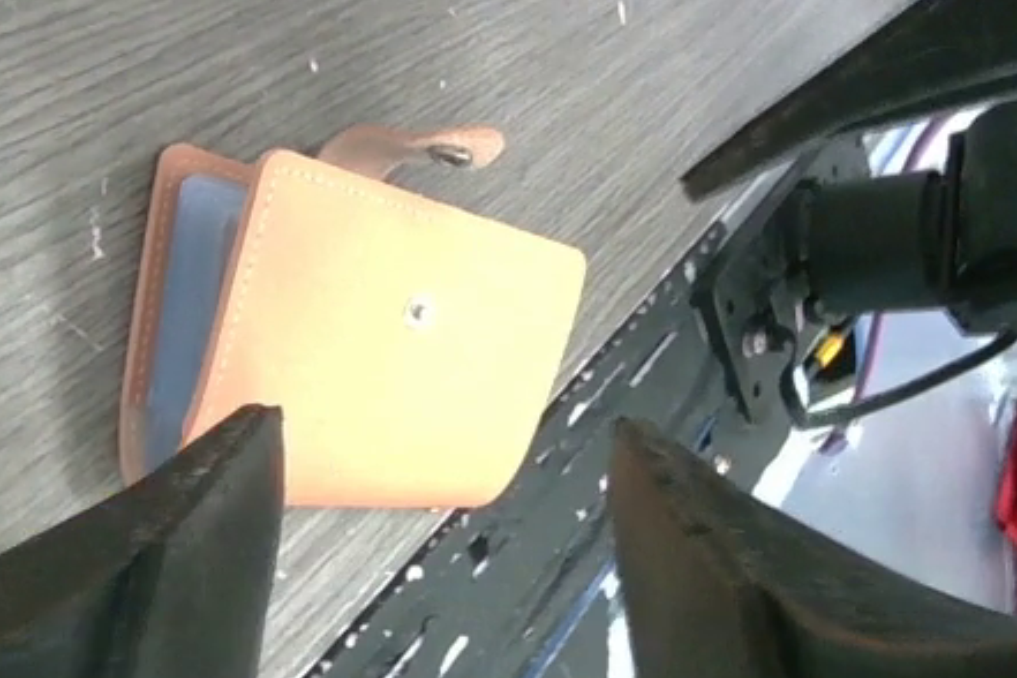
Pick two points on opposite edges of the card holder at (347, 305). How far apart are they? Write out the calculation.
True size: about 10.9 cm
Edges: (134, 312), (572, 321)
Size in the image = sqrt((572 - 134)^2 + (321 - 312)^2) = 438 px
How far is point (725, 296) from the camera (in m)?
0.400
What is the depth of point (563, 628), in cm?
31.8
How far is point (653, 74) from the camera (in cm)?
38.6
